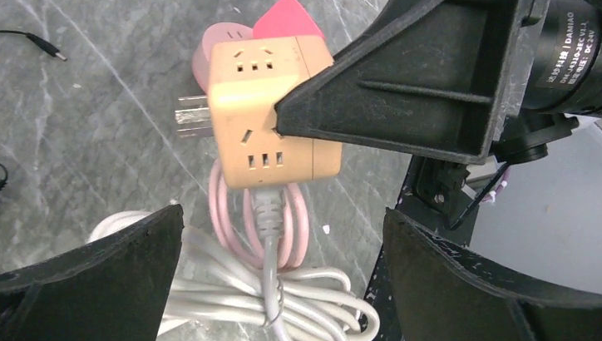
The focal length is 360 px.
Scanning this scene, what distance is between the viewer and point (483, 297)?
6.9 centimetres

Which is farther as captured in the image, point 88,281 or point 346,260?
point 346,260

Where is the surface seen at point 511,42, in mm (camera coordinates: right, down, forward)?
(72, -44, 123)

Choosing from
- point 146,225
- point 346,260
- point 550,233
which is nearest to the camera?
point 146,225

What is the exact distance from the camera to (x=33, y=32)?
30.5cm

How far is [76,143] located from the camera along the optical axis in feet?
0.984

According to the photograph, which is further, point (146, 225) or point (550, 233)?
point (550, 233)

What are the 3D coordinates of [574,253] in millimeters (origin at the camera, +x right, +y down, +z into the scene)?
(444, 135, 582)

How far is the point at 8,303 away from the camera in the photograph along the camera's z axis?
59 mm

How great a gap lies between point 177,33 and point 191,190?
16.3cm

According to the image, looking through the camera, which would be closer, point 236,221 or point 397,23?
point 397,23

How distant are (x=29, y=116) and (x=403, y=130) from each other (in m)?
0.303

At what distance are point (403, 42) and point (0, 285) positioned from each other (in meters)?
0.136

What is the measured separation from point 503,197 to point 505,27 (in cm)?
47.5

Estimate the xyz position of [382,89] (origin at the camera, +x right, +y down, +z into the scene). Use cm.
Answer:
(3.2, -3.1, 13.9)

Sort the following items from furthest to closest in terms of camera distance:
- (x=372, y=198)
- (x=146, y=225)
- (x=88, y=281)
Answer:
(x=372, y=198), (x=146, y=225), (x=88, y=281)

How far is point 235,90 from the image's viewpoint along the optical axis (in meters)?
0.141

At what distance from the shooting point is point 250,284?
175 mm

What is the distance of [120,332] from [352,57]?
117 mm

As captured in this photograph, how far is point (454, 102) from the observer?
140mm

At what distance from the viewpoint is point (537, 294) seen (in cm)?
6.6

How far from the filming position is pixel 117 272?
9.5 cm

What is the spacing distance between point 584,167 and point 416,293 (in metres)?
0.735
